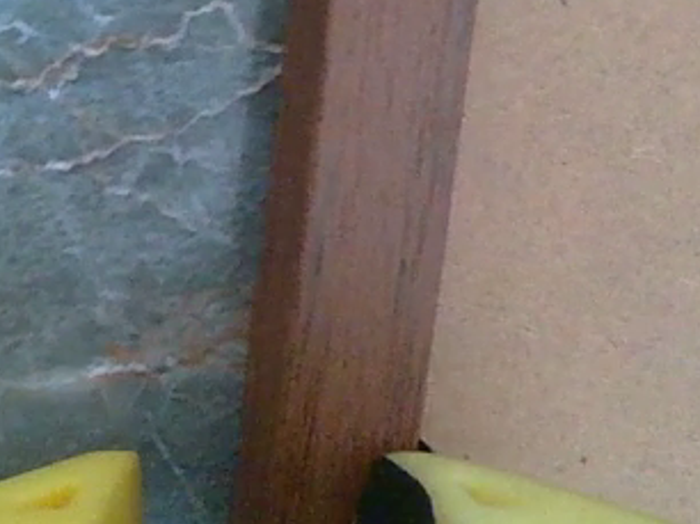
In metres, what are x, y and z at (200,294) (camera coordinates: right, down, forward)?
(-0.017, 0.003, 0.100)

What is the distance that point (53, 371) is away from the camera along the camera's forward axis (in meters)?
0.096

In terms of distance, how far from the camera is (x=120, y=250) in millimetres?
96

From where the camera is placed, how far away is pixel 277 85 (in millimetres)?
97

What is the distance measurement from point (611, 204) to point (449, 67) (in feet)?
0.108

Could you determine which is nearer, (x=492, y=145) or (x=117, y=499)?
(x=117, y=499)

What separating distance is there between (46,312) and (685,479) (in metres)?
0.087

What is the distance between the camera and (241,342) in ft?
0.335

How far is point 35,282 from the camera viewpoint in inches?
3.68

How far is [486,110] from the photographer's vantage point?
10.6cm

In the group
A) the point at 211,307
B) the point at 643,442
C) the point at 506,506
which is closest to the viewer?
the point at 506,506

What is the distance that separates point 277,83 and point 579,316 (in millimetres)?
49

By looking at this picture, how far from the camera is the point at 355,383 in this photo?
9.8cm

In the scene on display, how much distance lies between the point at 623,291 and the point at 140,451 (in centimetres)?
6.3

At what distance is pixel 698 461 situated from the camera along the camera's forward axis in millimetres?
128

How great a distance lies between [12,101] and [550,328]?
70 millimetres

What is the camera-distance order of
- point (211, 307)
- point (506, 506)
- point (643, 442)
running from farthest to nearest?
point (643, 442)
point (211, 307)
point (506, 506)

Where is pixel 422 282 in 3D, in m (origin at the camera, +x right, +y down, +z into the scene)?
(0.007, 0.002, 0.098)

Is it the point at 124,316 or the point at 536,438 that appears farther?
the point at 536,438

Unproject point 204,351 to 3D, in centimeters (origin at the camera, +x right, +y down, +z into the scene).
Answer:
(-1.6, 1.0, 10.1)

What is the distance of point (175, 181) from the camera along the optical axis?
9.6cm
